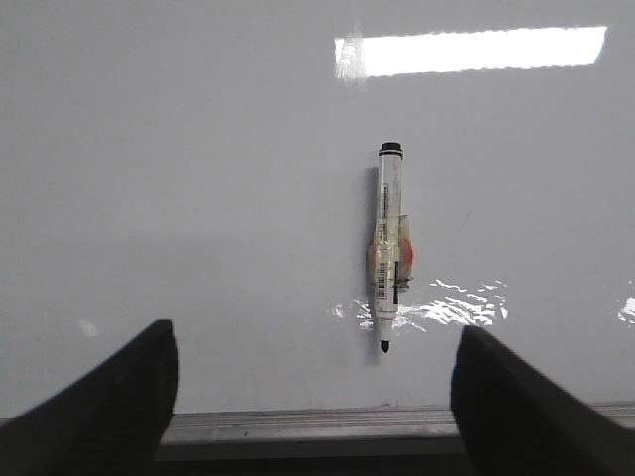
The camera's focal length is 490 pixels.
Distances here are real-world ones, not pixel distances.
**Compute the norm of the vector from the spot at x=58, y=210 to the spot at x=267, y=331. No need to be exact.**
17 cm

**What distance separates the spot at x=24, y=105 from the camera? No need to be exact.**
35 cm

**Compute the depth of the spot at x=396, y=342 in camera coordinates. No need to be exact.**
34 cm

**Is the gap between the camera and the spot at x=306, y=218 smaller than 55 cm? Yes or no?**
yes

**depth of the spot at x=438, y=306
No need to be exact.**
34 cm

